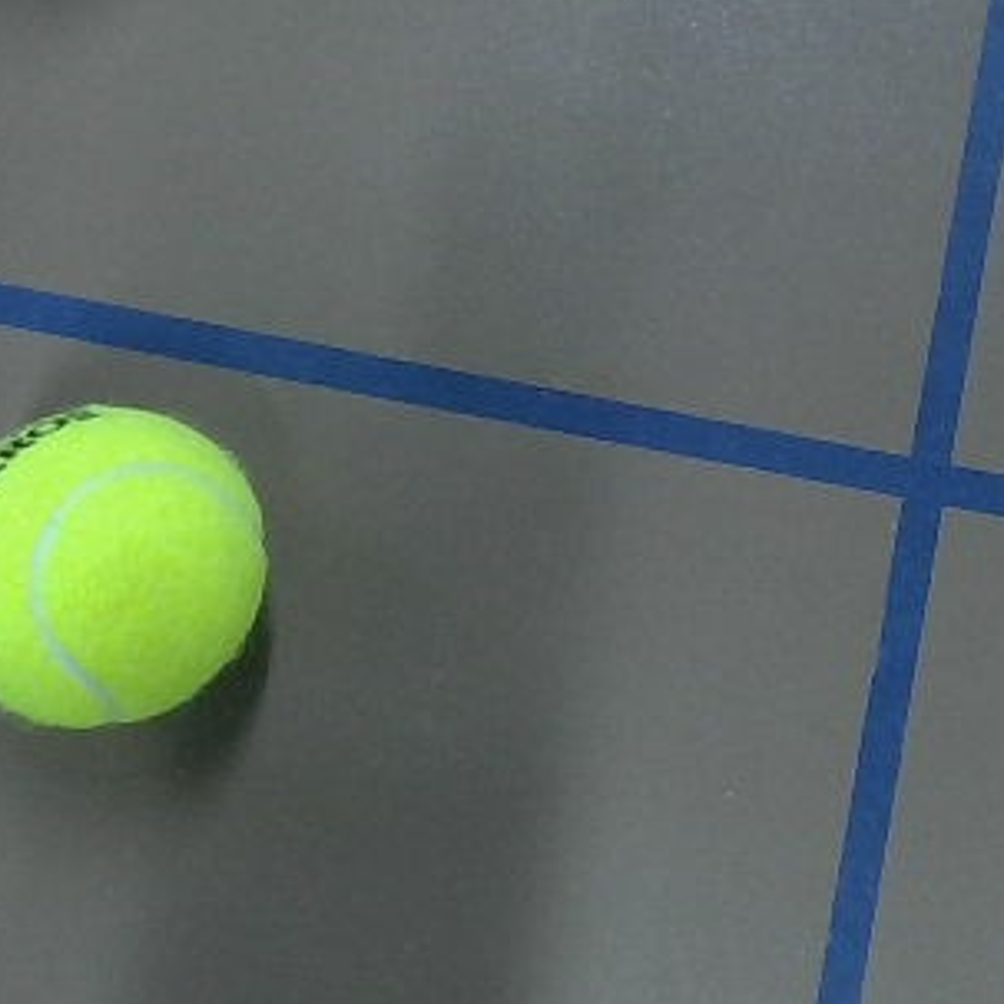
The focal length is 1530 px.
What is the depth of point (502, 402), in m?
0.37
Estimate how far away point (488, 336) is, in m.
0.38
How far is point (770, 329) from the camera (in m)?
0.38
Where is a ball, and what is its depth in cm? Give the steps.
Pixel: (97, 545)
Opposite edges: (96, 405), (96, 724)
Span in pixels = 724 - 405 = 319 px
Actual span ≈ 6.6 cm
Depth = focal length * actual span / span in pixels = 1530 * 6.6 / 319 = 31.7 cm
